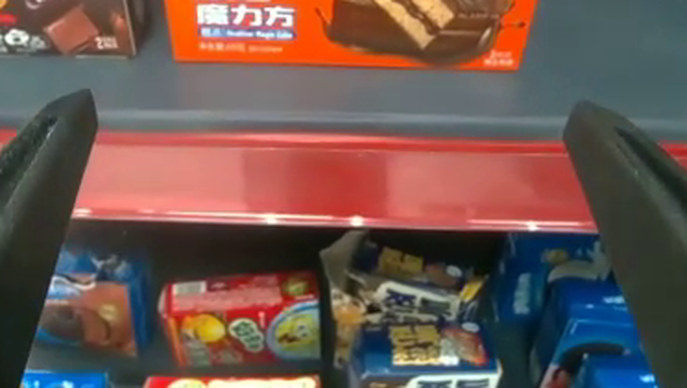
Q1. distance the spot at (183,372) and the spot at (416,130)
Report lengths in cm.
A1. 44.2 centimeters

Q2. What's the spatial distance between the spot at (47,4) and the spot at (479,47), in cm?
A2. 20.5 centimeters

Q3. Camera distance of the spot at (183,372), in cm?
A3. 60.7 centimeters

